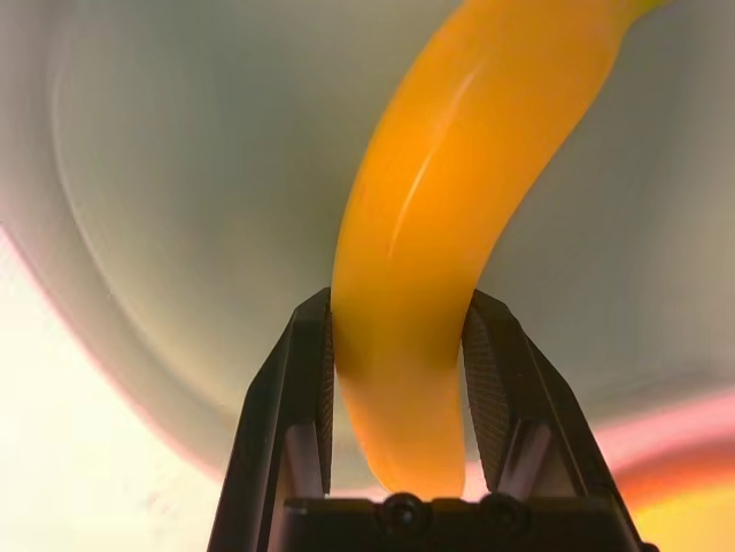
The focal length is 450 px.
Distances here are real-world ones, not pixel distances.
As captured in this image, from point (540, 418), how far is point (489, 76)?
0.208 ft

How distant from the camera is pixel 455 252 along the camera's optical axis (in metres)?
0.099

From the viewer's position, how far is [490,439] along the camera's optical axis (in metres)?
0.095

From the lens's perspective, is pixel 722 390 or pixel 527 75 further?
pixel 722 390

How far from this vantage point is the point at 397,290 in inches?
3.86

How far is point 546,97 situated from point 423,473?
99mm

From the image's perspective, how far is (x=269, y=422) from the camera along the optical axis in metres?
0.077

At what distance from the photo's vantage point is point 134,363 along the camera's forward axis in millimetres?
147

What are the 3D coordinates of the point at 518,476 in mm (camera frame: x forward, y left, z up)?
(85, -30, -38)

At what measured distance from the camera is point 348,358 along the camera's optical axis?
0.357 ft

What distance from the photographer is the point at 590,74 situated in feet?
0.302

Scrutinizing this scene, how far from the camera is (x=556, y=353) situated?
0.498 feet

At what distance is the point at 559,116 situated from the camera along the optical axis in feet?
0.308

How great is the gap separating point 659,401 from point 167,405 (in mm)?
175

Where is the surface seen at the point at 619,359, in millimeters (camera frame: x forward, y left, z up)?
(155, -89, -29)

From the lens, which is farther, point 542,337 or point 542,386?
point 542,337

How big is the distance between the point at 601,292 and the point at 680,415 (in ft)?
0.211

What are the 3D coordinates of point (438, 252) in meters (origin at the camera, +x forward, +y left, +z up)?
(0.097, -0.016, 0.005)

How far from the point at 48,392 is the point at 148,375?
3.4 cm

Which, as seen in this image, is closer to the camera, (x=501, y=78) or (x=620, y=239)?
(x=501, y=78)

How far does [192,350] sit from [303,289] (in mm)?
43
